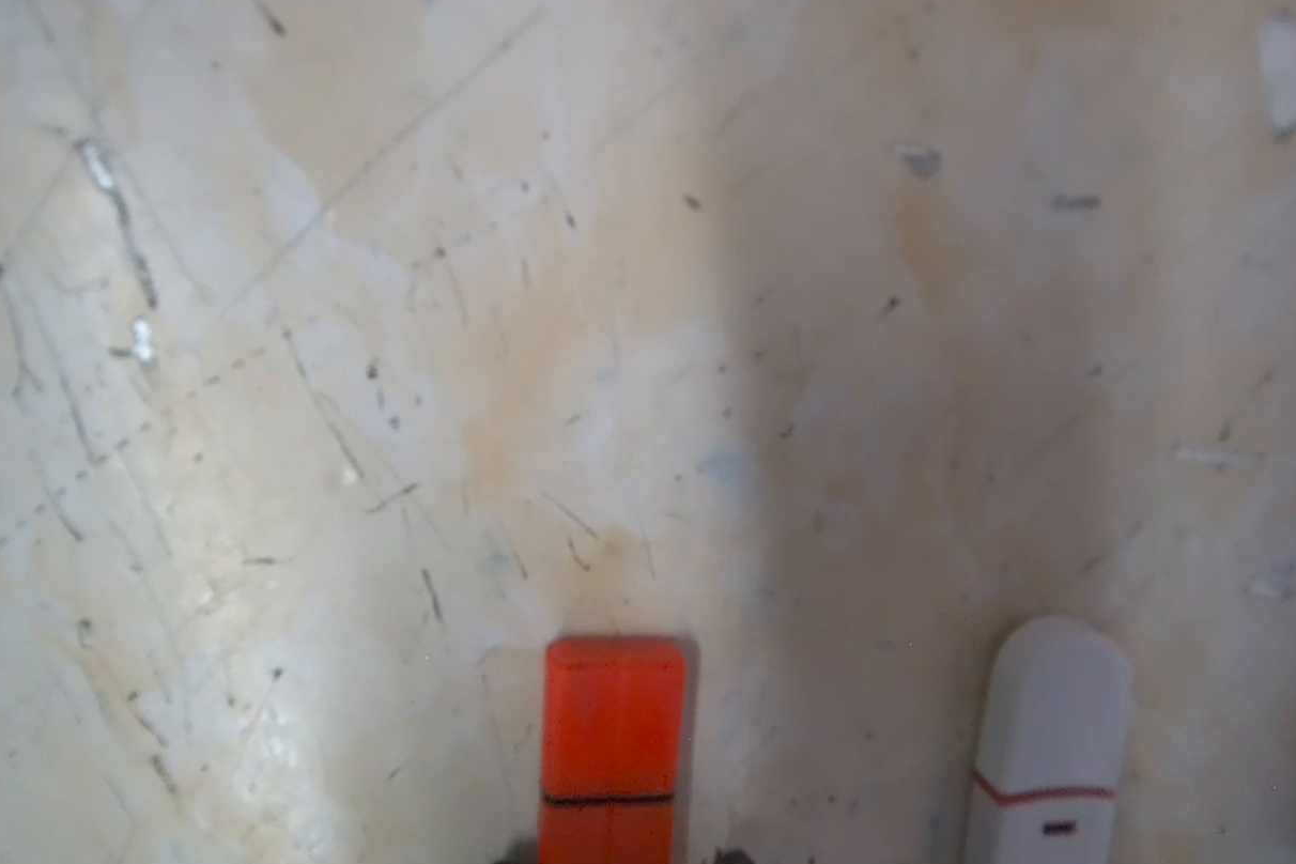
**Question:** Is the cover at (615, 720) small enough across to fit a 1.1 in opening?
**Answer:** Yes

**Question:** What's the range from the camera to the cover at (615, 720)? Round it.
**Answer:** Around 9 cm

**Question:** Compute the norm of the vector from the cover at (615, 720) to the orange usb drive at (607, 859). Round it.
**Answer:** Around 2 cm

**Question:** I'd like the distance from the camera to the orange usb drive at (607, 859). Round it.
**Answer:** Around 9 cm

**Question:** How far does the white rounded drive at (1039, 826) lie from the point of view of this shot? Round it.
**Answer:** Around 10 cm

